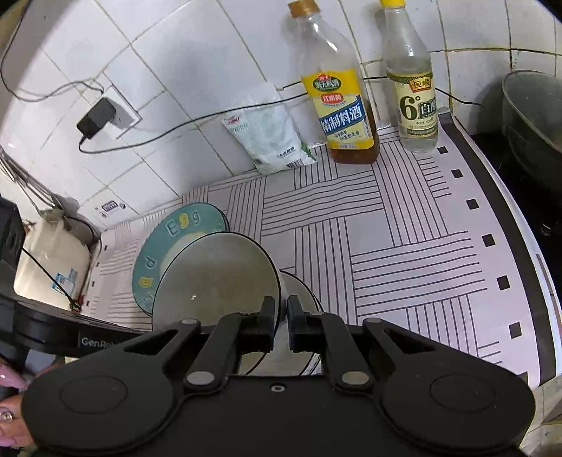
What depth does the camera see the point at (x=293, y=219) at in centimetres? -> 36.4
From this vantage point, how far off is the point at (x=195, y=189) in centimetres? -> 52.4
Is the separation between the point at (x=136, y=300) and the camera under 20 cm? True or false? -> false
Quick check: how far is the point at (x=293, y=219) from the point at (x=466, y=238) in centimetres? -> 23.2
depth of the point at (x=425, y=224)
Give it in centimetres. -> 27.3
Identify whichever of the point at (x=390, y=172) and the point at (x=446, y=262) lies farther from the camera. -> point at (x=390, y=172)
